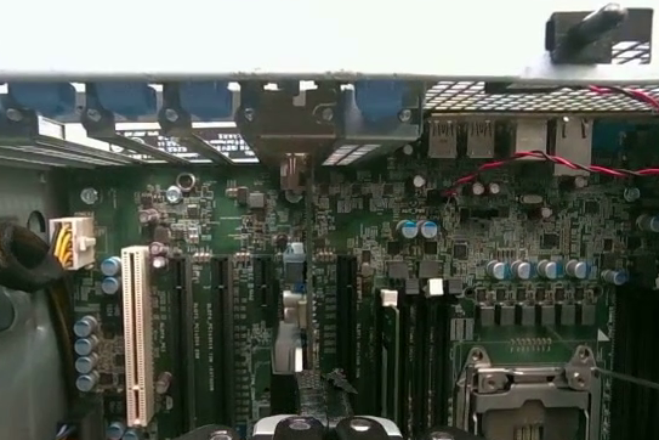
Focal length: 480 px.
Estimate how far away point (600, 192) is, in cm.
23.9
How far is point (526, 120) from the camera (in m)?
0.208
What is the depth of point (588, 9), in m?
0.086
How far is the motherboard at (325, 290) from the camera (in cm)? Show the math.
Real size ≈ 27.4 cm
Edges: (75, 280), (616, 303)
Size in pixels = √((616 − 75)² + (303 − 280)²) = 541 px
Distance from the camera = focal length × real size / size in pixels = 480 × 27.4 / 541 = 24.3 cm
